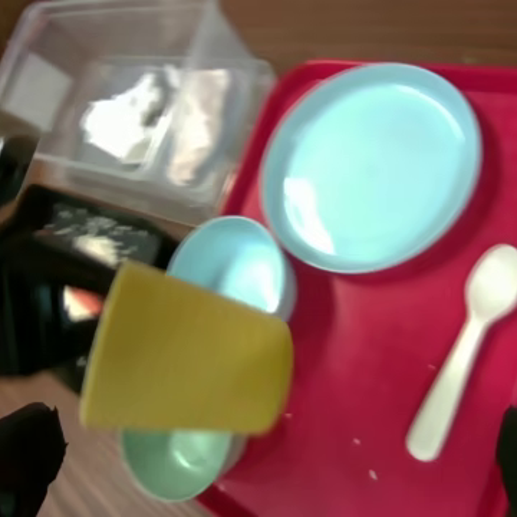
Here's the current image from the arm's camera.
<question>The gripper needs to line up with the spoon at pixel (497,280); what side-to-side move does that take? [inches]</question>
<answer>Roughly 5.9in to the right for the spoon at pixel (497,280).</answer>
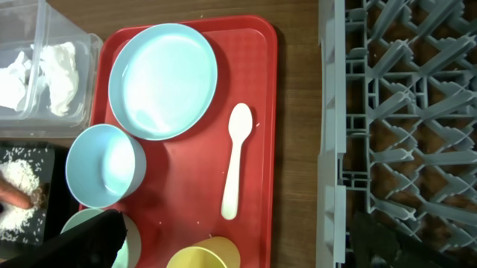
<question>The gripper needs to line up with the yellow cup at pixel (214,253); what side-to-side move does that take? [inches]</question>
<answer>Roughly 0.9in to the left for the yellow cup at pixel (214,253).</answer>
